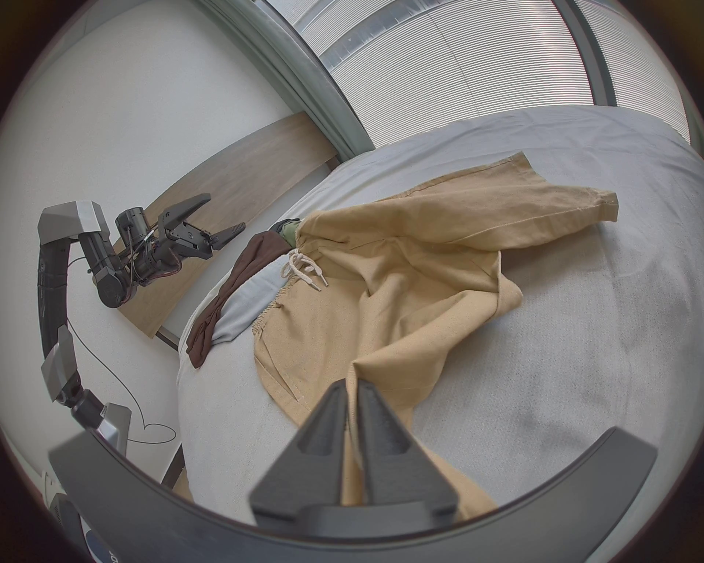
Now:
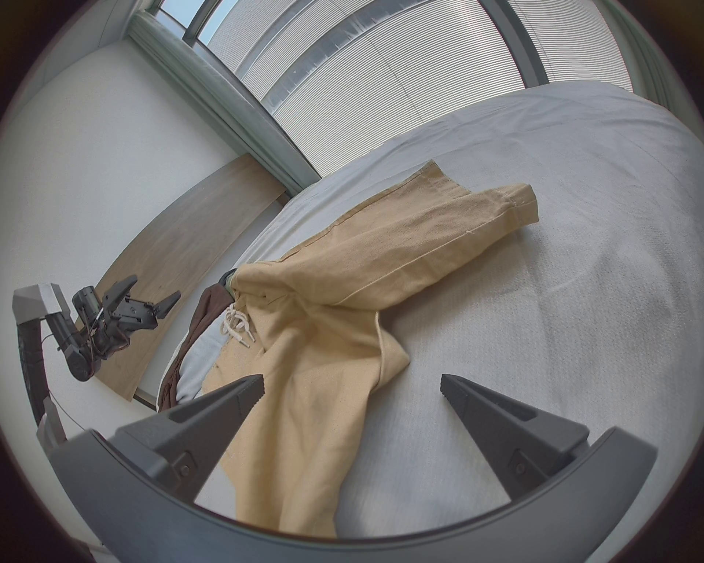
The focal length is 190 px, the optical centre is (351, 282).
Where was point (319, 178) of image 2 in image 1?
[374, 148]
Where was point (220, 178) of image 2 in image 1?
[274, 132]
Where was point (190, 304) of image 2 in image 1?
[232, 249]
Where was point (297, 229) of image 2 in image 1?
[362, 190]
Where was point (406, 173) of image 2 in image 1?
[489, 157]
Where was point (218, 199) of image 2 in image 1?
[270, 151]
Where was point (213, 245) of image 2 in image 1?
[259, 196]
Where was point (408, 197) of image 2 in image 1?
[498, 179]
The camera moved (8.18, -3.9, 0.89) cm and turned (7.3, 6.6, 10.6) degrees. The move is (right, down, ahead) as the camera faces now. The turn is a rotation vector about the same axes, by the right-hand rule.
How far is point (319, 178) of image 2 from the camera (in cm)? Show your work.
Same point in image 1: (374, 148)
Lens distortion: too large to triangulate
Depth by eye ≈ 113.7 cm
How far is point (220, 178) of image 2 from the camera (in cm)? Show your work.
Same point in image 1: (274, 132)
Lens distortion: too large to triangulate
Depth by eye ≈ 90.2 cm
